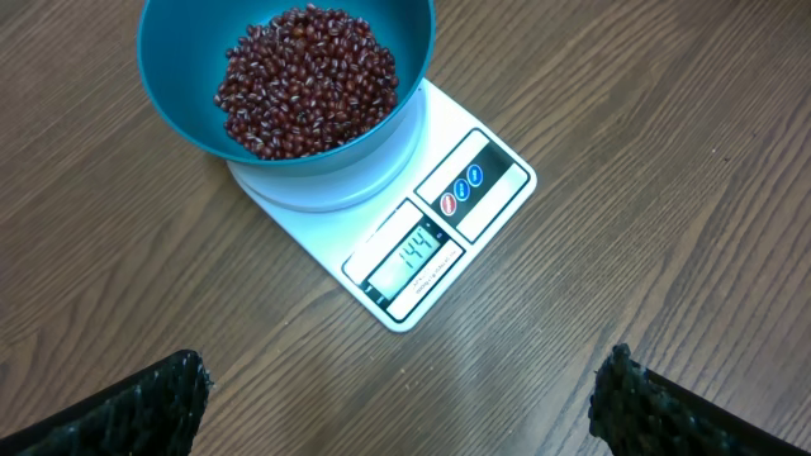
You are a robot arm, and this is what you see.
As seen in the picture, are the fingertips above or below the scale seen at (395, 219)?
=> below
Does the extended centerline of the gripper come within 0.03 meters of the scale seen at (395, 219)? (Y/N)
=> N
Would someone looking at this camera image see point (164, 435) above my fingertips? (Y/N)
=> N
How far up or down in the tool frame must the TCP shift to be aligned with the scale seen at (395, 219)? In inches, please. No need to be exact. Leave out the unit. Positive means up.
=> -2
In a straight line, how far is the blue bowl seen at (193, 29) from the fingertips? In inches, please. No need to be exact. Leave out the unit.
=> 11
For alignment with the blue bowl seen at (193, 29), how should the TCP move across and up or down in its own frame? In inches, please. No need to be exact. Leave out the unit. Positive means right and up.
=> [-5, 3]
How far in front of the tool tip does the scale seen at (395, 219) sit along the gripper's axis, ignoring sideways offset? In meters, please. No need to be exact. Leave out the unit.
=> 0.19
